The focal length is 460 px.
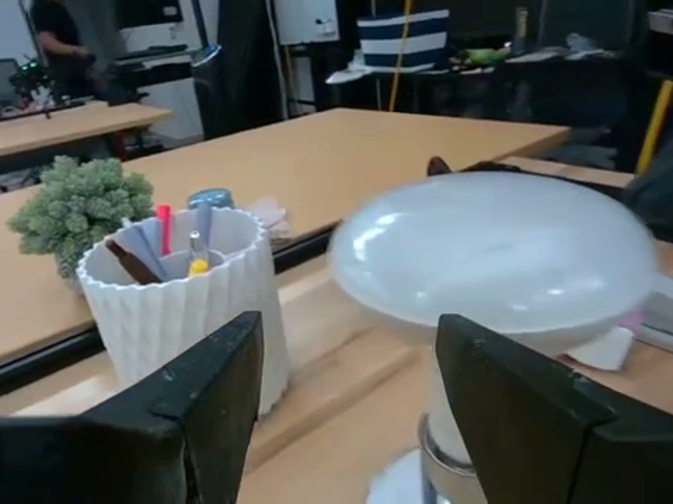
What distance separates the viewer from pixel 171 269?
31.1cm

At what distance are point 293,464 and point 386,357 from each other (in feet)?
0.371

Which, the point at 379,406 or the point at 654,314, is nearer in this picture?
the point at 379,406

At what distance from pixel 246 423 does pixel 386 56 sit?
2.353 meters

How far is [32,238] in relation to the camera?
432 mm

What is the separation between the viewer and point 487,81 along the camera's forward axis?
2047 millimetres

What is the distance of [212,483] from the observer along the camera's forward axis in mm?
66

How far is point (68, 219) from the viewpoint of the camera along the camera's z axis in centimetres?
42.5

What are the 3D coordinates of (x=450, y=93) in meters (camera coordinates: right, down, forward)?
(0.524, -0.738, 2.154)

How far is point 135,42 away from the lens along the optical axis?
3.080m

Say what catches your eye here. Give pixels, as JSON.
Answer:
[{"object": "bulb", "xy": [494, 259]}]

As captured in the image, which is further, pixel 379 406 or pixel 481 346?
pixel 379 406

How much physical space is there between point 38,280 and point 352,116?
36.57 inches

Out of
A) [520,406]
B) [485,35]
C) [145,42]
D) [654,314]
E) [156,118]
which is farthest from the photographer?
[145,42]

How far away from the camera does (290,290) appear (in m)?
0.458

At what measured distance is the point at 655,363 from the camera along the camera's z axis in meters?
0.324

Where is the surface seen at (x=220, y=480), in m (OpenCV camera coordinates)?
(-0.018, 0.036, 0.070)

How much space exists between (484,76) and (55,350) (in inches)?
81.00
